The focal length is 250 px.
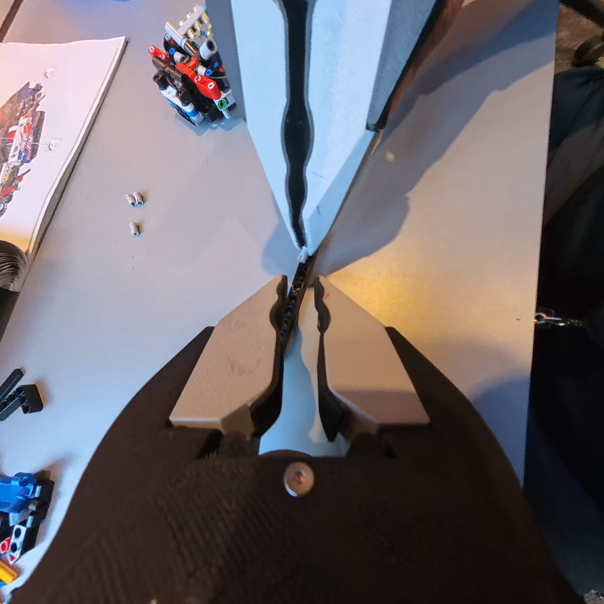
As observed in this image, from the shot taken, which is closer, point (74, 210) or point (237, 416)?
point (237, 416)

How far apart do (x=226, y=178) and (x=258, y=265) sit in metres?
0.079

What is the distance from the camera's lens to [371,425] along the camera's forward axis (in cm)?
6.3

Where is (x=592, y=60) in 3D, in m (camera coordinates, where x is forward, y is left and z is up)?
(0.798, -0.914, 0.760)

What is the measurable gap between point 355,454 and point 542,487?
0.236 meters

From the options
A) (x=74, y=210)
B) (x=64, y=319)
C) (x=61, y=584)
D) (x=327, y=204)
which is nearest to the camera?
(x=61, y=584)

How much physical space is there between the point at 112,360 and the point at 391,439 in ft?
0.660

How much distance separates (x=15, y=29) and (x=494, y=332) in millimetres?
611

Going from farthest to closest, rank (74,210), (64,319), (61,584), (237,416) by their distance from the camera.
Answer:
(74,210) → (64,319) → (237,416) → (61,584)

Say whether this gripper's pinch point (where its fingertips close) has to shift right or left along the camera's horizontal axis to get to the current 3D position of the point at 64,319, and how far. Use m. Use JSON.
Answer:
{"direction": "left", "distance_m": 0.189}

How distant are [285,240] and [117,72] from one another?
0.269 metres

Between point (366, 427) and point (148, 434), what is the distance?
0.053 meters

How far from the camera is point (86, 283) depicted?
0.672 feet

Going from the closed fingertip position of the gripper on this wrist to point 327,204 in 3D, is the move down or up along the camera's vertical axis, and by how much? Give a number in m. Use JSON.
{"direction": "up", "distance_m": 0.029}

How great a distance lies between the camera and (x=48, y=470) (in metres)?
0.176

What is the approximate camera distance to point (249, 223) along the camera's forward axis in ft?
0.599

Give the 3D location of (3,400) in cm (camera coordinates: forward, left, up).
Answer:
(18.7, 22.1, -7.3)

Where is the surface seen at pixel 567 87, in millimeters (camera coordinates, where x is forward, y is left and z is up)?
(231, -242, 196)

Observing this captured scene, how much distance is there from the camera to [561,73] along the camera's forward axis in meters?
0.242

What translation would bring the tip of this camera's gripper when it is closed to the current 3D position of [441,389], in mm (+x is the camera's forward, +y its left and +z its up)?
(-80, -40, -40)

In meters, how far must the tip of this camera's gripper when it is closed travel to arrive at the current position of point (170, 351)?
0.106

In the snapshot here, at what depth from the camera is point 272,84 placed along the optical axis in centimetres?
10.1

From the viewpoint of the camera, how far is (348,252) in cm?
16.1

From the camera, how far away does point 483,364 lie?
0.433 ft

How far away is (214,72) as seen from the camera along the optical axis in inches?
7.19

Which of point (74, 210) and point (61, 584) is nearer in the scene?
point (61, 584)
